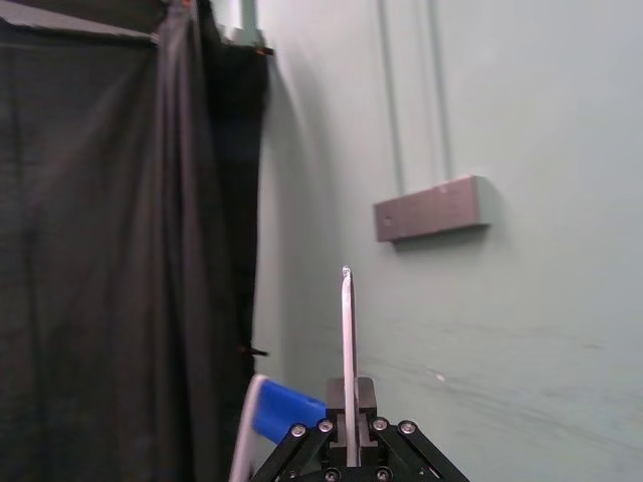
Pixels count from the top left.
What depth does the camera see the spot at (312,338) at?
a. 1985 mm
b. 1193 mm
b. 1193 mm
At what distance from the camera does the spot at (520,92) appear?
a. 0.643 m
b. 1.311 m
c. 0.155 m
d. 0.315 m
a. 0.643 m
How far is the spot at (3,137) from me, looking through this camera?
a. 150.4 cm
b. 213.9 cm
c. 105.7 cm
c. 105.7 cm
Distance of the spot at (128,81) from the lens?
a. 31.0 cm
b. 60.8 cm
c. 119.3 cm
c. 119.3 cm
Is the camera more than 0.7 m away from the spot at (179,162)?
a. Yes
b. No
a. Yes
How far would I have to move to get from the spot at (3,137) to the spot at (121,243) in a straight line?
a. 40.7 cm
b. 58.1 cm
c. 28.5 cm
a. 40.7 cm
